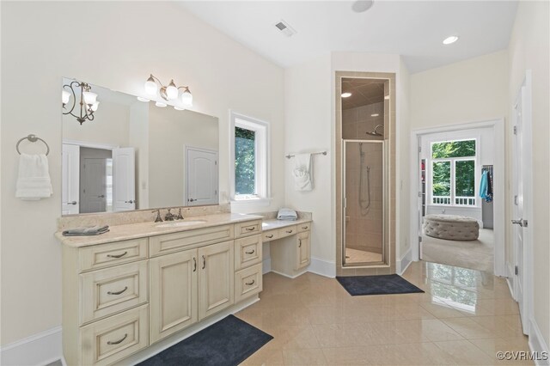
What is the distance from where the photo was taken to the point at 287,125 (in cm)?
375

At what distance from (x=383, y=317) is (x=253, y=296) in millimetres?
1319

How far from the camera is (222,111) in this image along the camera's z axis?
2.90 metres

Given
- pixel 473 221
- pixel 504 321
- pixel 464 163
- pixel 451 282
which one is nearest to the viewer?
pixel 504 321

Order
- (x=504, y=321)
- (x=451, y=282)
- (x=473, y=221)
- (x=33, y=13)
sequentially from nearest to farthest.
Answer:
(x=33, y=13) → (x=504, y=321) → (x=451, y=282) → (x=473, y=221)

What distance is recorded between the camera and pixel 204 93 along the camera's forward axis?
2.72 meters

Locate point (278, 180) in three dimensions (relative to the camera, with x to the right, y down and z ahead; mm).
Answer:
(60, -34, 3684)

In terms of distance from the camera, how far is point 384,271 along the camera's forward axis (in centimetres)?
331

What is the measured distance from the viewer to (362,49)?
324cm

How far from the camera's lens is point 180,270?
1.84 meters

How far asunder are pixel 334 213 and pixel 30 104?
126 inches

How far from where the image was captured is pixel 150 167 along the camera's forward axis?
228 centimetres

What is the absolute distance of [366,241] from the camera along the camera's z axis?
162 inches

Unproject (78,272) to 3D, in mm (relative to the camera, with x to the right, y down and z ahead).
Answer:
(-1167, 534, 1400)

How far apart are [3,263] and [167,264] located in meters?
0.99

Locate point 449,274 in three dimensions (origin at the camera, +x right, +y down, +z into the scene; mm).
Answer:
(2460, 1287, 3314)

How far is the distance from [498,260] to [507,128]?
182 centimetres

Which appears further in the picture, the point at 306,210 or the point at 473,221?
the point at 473,221

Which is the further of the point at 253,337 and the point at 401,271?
the point at 401,271

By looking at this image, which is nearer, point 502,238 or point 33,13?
point 33,13

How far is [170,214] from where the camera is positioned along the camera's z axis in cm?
233

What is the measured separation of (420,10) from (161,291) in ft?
11.9

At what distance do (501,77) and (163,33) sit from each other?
432cm
